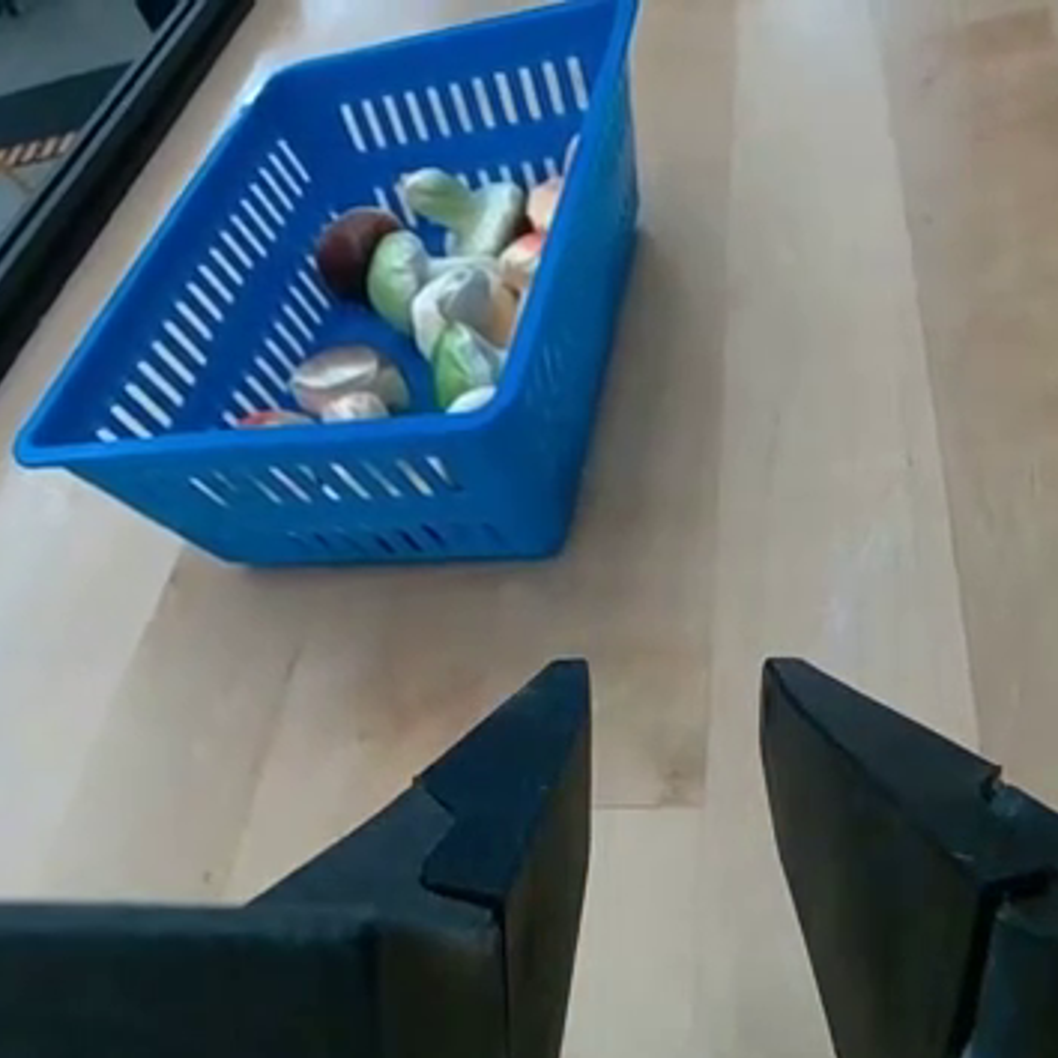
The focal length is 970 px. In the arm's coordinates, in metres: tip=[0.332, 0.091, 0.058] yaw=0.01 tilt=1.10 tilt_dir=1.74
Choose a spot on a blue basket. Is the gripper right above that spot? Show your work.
Blue basket: pixel (413, 488)
Where the gripper would land: (775, 921)
Gap right in the picture ≈ -0.054 m
Gap up in the picture ≈ 0.076 m
Picture right, in the arm's axes = (cos(yaw), sin(yaw)) = (cos(0.01), sin(0.01)) = (1.000, 0.010)
Picture up, in the arm's axes = (-sin(yaw), cos(yaw)) = (-0.010, 1.000)
Move = gap right × picture right + gap up × picture up = -0.054 × (1.000, 0.010) + 0.076 × (-0.010, 1.000) = (-0.055, 0.075) m
New position = tip + move = (0.332, 0.091) + (-0.055, 0.075) = (0.277, 0.166) m
Length of the move = √((-0.055)² + 0.075²) = 0.093 m
Lined up (within 0.02 m)? 0.093 ≥ 0.02, so no
